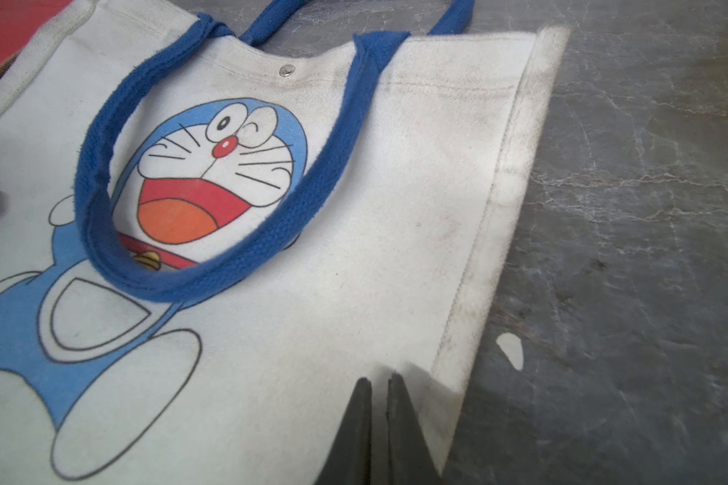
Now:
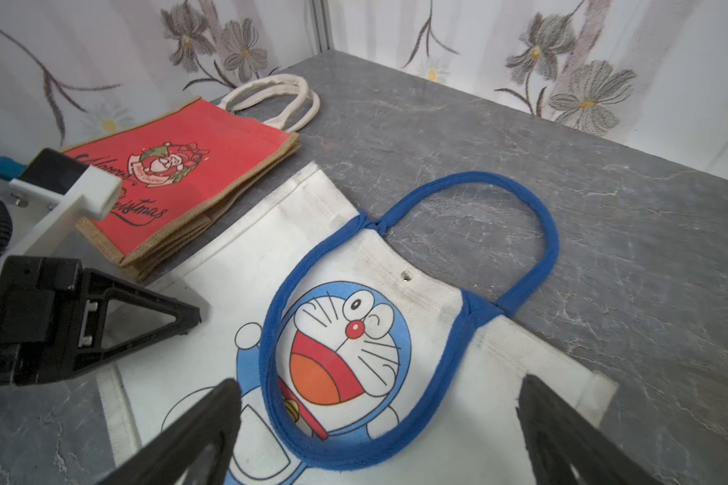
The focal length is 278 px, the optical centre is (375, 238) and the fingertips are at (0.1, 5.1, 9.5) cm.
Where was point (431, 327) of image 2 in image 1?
[326, 102]
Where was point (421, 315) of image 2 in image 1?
[311, 97]
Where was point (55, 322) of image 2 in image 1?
out of view
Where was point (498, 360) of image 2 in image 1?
[413, 92]
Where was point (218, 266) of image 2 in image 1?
[0, 142]
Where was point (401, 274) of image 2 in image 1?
[279, 71]
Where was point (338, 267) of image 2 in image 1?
[188, 90]
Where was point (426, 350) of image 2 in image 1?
[323, 129]
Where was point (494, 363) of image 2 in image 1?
[409, 99]
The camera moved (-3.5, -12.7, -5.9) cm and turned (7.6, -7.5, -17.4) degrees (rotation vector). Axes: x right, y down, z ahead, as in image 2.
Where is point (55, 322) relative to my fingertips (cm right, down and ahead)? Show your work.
Match in image 1: out of view, so can't triangulate
Depth by eye ≈ 16.9 cm
Right of the camera ≈ -19.6 cm
Down from the camera ≈ 4.8 cm
Offset = (right, down, depth) - fingertips = (-19.6, 4.8, 16.9) - (0.1, 5.1, 9.5) = (-19.7, -0.3, 7.4) cm
Between the fingers? no
